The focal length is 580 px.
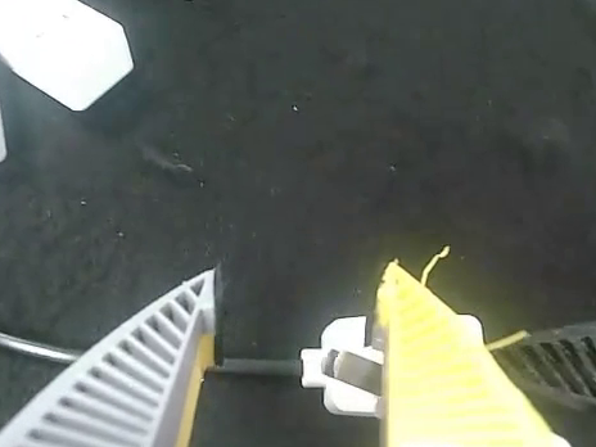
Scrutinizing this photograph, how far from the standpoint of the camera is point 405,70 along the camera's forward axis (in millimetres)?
254

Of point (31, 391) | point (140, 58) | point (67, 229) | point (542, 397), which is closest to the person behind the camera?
point (542, 397)

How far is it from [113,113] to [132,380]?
149 mm

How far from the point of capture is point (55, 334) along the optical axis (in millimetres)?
184

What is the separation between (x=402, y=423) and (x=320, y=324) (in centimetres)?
11.9

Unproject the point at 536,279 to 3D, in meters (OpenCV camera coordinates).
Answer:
(0.089, 0.021, 0.223)

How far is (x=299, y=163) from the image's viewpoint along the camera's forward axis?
0.226 metres

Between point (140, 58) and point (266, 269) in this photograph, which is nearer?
point (266, 269)

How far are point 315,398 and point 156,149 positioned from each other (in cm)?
10.6

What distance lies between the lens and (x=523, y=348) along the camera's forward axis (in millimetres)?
131

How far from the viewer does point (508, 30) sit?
0.275 metres

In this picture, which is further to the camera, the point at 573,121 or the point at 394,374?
the point at 573,121

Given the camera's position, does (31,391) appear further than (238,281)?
No

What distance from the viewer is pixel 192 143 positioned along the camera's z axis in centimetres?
22.1

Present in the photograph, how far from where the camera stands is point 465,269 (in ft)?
0.722

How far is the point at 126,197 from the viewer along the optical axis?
0.681 feet

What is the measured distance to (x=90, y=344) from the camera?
185 mm

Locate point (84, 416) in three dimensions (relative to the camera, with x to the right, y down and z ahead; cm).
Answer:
(-3.1, 2.8, 8.6)

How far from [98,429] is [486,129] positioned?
208mm

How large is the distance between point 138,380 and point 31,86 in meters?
0.163

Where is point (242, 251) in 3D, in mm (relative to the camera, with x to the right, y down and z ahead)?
(-20, 10, 207)

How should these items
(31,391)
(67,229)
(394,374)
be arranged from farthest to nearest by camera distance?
(67,229) > (31,391) > (394,374)

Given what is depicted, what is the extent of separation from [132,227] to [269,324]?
2.29 inches
